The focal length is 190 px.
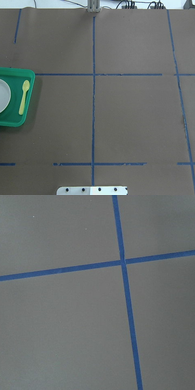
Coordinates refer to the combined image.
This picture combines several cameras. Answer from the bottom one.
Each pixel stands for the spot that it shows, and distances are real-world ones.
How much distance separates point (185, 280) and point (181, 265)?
0.031 metres

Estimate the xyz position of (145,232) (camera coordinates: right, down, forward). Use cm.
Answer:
(9.4, -11.9, 37.0)

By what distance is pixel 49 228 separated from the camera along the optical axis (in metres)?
0.387

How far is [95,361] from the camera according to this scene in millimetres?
384

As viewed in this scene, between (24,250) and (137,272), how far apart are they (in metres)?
0.233

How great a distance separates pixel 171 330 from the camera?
371 millimetres

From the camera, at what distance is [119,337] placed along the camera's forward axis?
380 millimetres

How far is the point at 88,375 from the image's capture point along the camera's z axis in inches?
15.18

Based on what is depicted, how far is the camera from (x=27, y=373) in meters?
0.396

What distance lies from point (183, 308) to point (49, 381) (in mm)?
311

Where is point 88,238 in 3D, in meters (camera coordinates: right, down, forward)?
(-0.019, -0.109, 0.380)

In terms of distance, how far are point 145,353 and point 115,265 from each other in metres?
0.187

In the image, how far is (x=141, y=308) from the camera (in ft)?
1.230

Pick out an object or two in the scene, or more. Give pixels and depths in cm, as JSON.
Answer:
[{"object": "blue tape crossing", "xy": [122, 262], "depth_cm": 37.6}]

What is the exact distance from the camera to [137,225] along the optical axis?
0.371 meters
